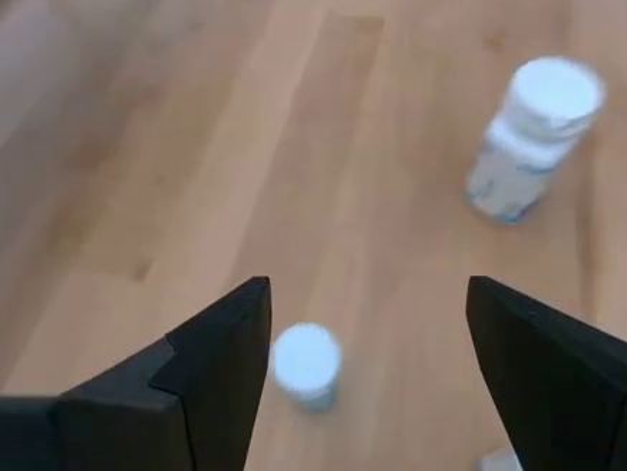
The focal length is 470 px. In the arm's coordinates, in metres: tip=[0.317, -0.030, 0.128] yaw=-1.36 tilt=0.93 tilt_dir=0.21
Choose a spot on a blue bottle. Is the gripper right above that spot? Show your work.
Blue bottle: pixel (306, 364)
Where the gripper would land: (347, 410)
Gap right in the picture ≈ -0.017 m
Gap up in the picture ≈ 0.005 m
Picture right, in the arm's axes = (cos(yaw), sin(yaw)) = (cos(-1.36), sin(-1.36)) = (0.209, -0.978)
Picture up, in the arm's axes = (-sin(yaw), cos(yaw)) = (0.978, 0.209)
Move = gap right * picture right + gap up * picture up = -0.017 * (0.209, -0.978) + 0.005 * (0.978, 0.209) = (0.001, 0.018) m
New position = tip + move = (0.317, -0.030) + (0.001, 0.018) = (0.318, -0.012) m
Distance to move = sqrt(0.001^2 + 0.018^2) = 0.018 m
Lined up (within 0.02 m)? 0.018 < 0.02, so yes
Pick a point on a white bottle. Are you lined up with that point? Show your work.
White bottle: pixel (533, 137)
Where the gripper would land: (347, 410)
Gap right in the picture ≈ 0.085 m
Gap up in the picture ≈ 0.102 m
Picture right, in the arm's axes = (cos(yaw), sin(yaw)) = (cos(-1.36), sin(-1.36)) = (0.209, -0.978)
Picture up, in the arm's axes = (-sin(yaw), cos(yaw)) = (0.978, 0.209)
Move = gap right * picture right + gap up * picture up = 0.085 * (0.209, -0.978) + 0.102 * (0.978, 0.209) = (0.118, -0.062) m
New position = tip + move = (0.317, -0.030) + (0.118, -0.062) = (0.435, -0.092) m
Distance to move = sqrt(0.118^2 + (-0.062)^2) = 0.133 m
Lined up (within 0.02 m)? 0.133 >= 0.02, so no
